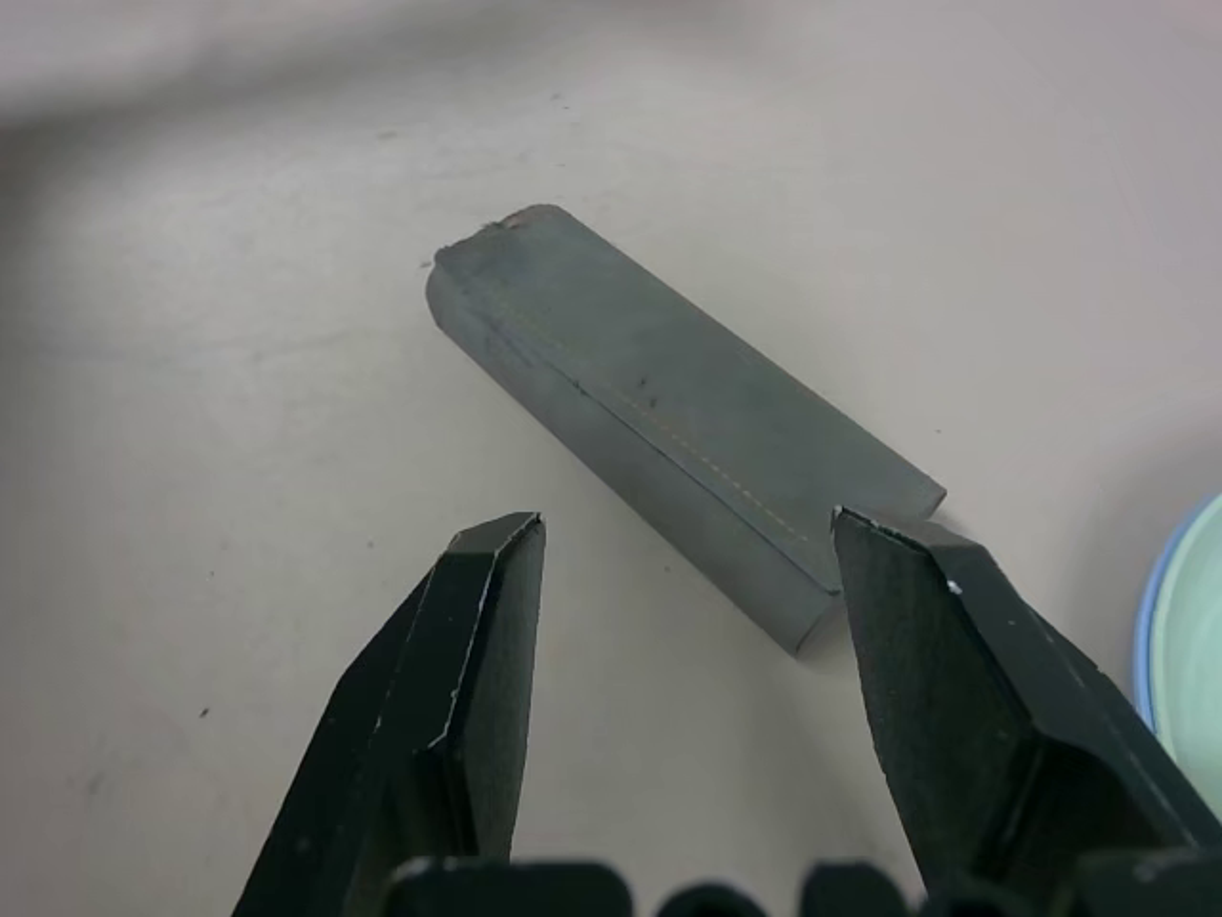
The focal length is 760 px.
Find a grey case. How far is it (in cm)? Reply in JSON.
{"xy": [715, 444], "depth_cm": 14.7}
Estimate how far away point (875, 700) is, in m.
0.089
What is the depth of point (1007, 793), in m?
0.063
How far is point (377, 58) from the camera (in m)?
0.248
